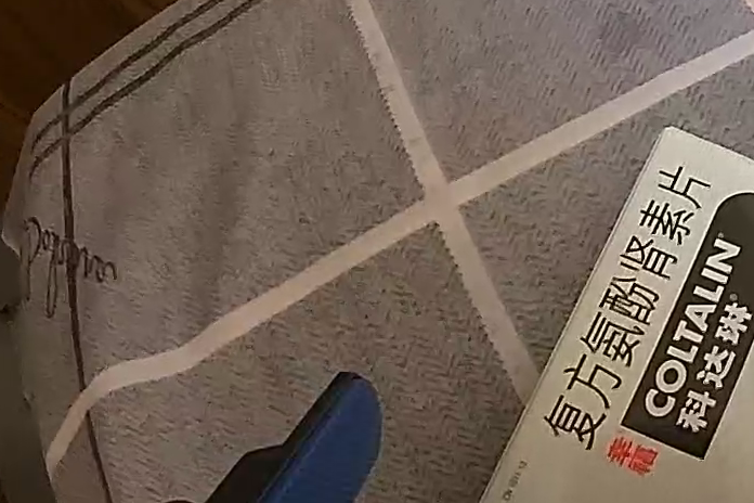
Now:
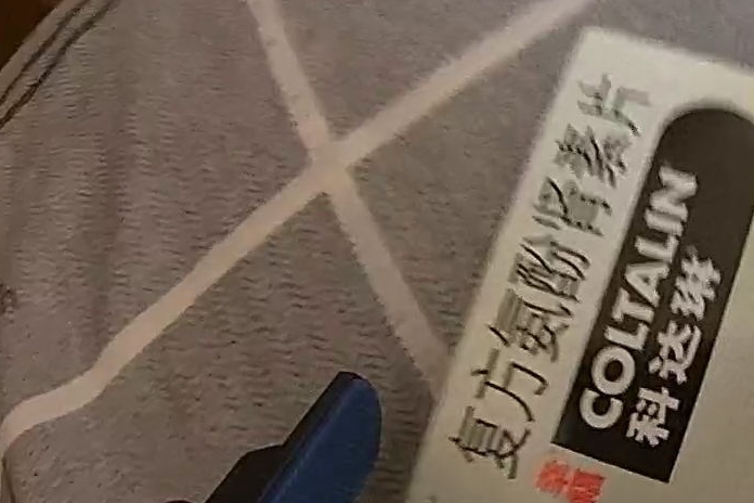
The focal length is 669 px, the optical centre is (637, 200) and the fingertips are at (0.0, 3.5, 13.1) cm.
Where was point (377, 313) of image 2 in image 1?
[475, 322]
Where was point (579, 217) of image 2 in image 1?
[653, 265]
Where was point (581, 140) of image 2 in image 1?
[658, 210]
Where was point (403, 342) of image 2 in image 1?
[496, 346]
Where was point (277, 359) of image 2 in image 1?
[382, 352]
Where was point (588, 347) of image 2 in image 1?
[653, 358]
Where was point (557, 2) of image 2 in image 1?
[636, 97]
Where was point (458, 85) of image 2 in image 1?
[554, 153]
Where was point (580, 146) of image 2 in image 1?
[657, 214]
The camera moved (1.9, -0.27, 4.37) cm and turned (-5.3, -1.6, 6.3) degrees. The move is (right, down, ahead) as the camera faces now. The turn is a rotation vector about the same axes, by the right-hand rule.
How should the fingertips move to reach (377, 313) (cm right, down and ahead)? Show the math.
In image 1: (475, 322)
Lens distortion: too large to triangulate
Estimated depth ≈ 12.9 cm
Right of the camera ≈ -5.3 cm
Down from the camera ≈ 2.3 cm
Offset = (right, down, depth) − fingertips = (-5.3, 2.3, 12.9) − (0.0, 3.5, 13.1) = (-5.3, -1.2, -0.2) cm
Would the fingertips close on that exact spot? no
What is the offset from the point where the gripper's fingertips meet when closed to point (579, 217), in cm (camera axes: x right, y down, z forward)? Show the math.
In image 1: (653, 265)
Lens distortion: small
Without the rotation = (653, 265) rotated by (5.3, 1.6, -6.3) degrees = (675, 200)
Shift in x = 675 − 579 = 96 px
Pixels from centre = 675 − 637 = 38 px
Depth = (focal length × move right − pixels from centre × move ahead) ÷ shift = (669 × 1.9 − 38 × 4.37) ÷ 96 = (1271.1 − 166.06) ÷ 96 = 1105.04 ÷ 96 = 11.5 cm
Right of the camera = (x − centre x) × depth ÷ focal length = (579 − 637) × 11.5 ÷ 669 = -1.0 cm
Down from the camera = (y − centre y) × depth ÷ focal length = (217 − 200) × 11.5 ÷ 669 = 0.3 cm
Offset = (right, down, depth) − fingertips = (-1.0, 0.3, 11.5) − (0.0, 3.5, 13.1) = (-1.0, -3.2, -1.6) cm
Would the fingertips close on that exact spot? no
